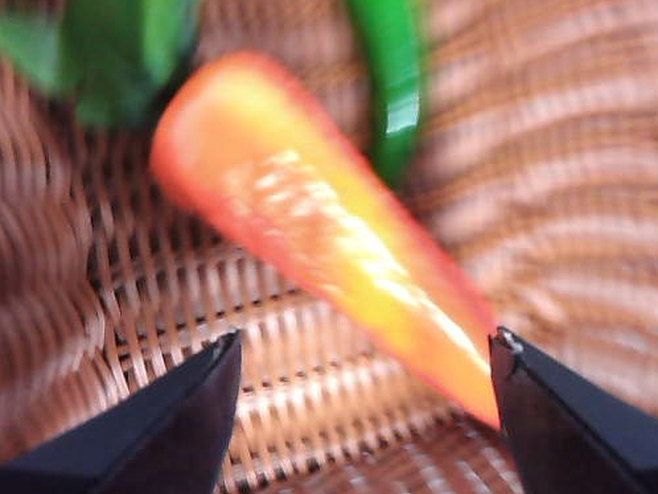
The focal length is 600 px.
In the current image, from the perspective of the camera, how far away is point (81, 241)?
16.3cm

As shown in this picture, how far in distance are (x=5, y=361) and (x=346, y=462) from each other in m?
0.104

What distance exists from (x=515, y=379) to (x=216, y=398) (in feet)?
0.155

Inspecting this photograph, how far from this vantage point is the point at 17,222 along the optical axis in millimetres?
140

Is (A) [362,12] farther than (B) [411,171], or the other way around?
(B) [411,171]

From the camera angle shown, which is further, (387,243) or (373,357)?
(373,357)

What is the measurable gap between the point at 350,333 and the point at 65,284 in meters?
0.082

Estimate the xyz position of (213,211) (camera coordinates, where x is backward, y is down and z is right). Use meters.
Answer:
(-0.142, -0.008, -0.027)

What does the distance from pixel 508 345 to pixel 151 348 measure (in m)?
0.107

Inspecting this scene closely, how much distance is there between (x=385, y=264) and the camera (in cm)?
15.2

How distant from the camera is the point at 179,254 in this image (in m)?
0.174

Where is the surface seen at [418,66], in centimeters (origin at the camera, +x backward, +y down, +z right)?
(-17.6, -5.4, 2.7)

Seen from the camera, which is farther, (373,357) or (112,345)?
(373,357)

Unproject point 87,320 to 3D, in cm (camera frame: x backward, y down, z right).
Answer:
(-16.3, 1.9, -6.3)

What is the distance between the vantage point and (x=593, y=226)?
0.600 ft

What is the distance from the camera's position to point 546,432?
83 millimetres

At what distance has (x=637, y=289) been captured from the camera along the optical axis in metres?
0.178

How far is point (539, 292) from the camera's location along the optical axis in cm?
20.0

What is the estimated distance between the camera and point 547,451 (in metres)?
0.082

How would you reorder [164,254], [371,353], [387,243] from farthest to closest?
[371,353] → [164,254] → [387,243]

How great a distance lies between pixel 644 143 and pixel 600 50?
30 mm

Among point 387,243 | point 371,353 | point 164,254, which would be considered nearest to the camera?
point 387,243

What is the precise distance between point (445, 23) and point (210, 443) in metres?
0.161
